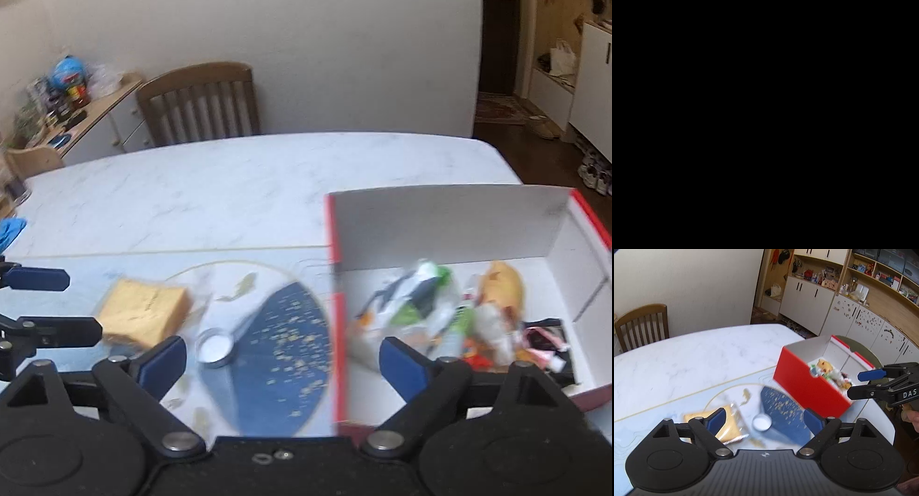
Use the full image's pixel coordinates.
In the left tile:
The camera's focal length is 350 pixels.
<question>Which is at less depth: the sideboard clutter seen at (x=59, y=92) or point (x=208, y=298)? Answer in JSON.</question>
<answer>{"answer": "point (x=208, y=298)"}</answer>
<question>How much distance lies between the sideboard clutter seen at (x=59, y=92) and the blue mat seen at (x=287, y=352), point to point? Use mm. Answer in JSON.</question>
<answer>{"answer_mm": 1298}</answer>
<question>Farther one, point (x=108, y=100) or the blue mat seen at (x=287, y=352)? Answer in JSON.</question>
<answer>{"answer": "point (x=108, y=100)"}</answer>
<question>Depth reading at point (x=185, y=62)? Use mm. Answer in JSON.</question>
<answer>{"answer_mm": 1111}</answer>
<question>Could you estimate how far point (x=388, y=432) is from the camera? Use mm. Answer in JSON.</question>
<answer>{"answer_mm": 60}</answer>
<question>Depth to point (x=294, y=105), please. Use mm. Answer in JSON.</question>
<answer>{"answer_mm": 1248}</answer>
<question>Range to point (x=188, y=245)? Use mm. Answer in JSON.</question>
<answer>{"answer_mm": 449}</answer>
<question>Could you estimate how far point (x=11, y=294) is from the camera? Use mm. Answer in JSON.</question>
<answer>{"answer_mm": 418}</answer>
